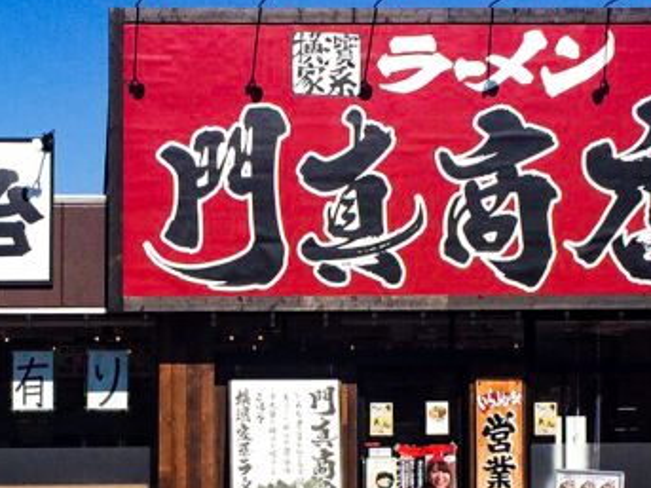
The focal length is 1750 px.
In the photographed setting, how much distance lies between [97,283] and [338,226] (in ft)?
8.46

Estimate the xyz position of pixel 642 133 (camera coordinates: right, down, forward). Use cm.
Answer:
(339, -118, 1866)

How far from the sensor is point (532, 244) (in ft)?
60.6

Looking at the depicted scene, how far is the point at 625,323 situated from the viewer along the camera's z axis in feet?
63.0

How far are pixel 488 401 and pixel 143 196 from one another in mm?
4325

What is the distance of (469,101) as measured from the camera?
1852 cm

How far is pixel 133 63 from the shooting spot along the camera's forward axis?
59.6ft

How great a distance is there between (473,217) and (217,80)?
3053 mm

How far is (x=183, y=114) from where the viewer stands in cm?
1822

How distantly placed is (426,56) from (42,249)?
451 centimetres

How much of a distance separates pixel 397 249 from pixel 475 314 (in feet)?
4.07

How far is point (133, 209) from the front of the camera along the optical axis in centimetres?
1808

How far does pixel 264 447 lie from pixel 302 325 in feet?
4.62

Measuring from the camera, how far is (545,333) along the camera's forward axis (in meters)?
19.1

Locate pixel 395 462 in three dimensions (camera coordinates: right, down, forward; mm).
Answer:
(756, 2348, 18840)

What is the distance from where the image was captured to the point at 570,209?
18.5m

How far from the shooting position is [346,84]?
1838cm

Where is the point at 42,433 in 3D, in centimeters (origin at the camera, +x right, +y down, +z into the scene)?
(-301, 202, 1861)
